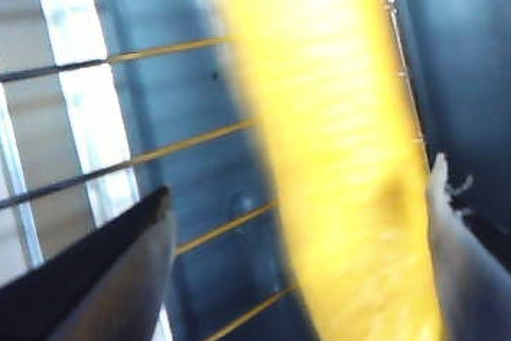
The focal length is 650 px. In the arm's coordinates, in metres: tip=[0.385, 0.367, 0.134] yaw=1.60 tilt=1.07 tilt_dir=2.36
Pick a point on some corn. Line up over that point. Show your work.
Corn: pixel (331, 169)
Spot straight below the gripper: (13, 219)
Offset right in the image: about 0.019 m
Offset up in the image: about 0.010 m
Image right, in the arm's axes = (cos(yaw), sin(yaw)) = (cos(1.60), sin(1.60)) = (-0.029, 1.000)
Image up, in the arm's axes = (-sin(yaw), cos(yaw)) = (-1.000, -0.029)
Move = offset right * image right + offset up * image up = 0.019 * (-0.029, 1.000) + 0.010 * (-1.000, -0.029) = (-0.011, 0.019) m
New position = tip + move = (0.385, 0.367) + (-0.011, 0.019) = (0.374, 0.386) m
Distance to move = sqrt((-0.011)^2 + 0.019^2) = 0.022 m
Lined up to begin with (within 0.02 m)? 0.022 >= 0.02, so no
